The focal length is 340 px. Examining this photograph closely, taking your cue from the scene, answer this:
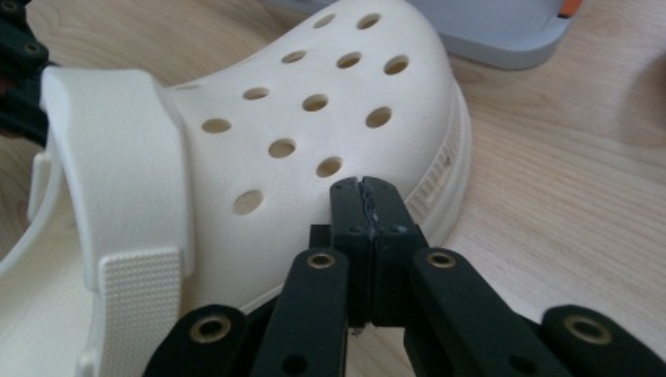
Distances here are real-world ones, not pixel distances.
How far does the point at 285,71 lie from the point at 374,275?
4.36 inches

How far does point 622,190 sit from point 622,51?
81 millimetres

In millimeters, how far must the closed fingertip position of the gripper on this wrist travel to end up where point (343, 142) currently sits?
25

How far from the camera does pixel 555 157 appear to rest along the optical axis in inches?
6.11

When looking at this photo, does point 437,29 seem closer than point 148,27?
Yes

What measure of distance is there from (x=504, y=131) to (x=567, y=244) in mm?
60

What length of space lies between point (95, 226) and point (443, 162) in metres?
0.114

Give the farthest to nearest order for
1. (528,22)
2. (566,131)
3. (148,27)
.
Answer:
(148,27) → (528,22) → (566,131)

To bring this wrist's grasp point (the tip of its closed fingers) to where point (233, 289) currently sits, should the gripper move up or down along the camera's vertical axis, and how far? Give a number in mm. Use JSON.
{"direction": "down", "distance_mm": 22}

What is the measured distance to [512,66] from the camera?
0.589 ft

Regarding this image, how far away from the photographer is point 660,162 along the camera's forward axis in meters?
0.143

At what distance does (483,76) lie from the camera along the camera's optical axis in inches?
7.31

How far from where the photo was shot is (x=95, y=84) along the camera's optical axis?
0.313ft

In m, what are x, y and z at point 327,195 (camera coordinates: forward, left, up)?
(0.109, 0.001, -0.002)

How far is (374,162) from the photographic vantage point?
11.6 centimetres

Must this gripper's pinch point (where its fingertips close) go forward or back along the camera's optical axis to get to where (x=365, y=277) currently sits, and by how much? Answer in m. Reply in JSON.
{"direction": "back", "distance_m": 0.034}

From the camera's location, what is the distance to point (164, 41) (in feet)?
0.909

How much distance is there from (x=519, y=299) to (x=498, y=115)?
9.0cm

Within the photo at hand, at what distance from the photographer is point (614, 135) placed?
0.503 ft

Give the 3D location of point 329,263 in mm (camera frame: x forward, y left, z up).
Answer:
(72, 1, -16)

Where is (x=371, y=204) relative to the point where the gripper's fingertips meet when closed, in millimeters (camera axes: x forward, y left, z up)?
(-21, -2, 2)

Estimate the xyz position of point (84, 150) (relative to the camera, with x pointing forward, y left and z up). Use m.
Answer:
(0.089, 0.065, 0.010)

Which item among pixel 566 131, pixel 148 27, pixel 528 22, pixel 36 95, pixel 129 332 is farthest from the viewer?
pixel 148 27

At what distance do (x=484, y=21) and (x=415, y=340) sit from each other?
18.4 centimetres

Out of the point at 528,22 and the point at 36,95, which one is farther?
the point at 528,22

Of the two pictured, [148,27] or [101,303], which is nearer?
[101,303]

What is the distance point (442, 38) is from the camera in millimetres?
194
